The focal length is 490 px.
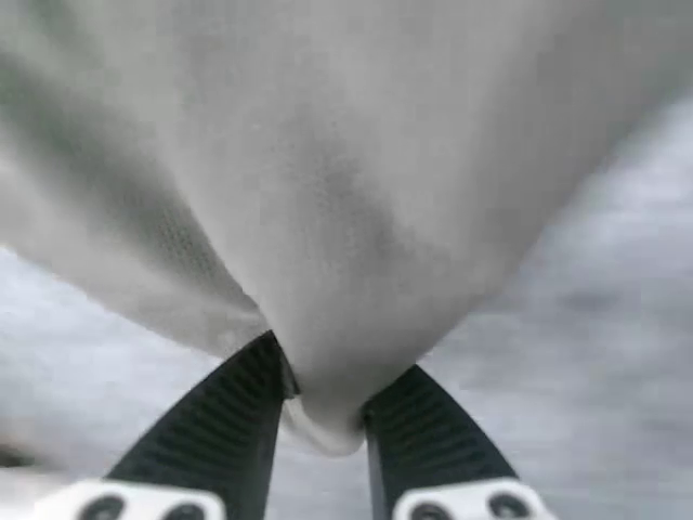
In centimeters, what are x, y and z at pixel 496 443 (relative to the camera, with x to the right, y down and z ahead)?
(4.4, 5.8, 15.5)

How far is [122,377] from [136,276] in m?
0.055

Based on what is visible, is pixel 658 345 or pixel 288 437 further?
pixel 288 437

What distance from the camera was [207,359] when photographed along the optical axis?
0.156 metres

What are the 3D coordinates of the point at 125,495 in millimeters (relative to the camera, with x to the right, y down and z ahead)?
(-34, 34, 71)

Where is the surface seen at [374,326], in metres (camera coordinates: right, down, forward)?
(0.004, 0.017, 0.123)

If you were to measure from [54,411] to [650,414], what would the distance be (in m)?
0.215

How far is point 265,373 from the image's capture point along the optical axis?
0.362ft

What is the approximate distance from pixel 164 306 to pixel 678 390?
0.146 metres

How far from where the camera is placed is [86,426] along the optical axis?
0.200 meters

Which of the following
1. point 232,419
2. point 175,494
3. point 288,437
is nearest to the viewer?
point 175,494

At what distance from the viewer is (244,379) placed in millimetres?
106

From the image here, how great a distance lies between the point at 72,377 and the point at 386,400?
14.0 centimetres

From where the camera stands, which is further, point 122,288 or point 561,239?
point 122,288

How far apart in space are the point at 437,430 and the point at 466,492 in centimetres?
1.8

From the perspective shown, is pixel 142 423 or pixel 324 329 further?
pixel 142 423

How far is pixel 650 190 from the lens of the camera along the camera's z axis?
0.102 meters

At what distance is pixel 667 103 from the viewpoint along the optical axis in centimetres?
9.3

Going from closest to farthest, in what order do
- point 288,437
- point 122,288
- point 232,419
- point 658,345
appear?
1. point 232,419
2. point 658,345
3. point 122,288
4. point 288,437

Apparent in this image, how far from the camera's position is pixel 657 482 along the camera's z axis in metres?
0.150

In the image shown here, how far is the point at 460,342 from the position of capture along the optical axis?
13.5 cm

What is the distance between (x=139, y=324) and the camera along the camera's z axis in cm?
15.5

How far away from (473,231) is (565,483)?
0.100 meters
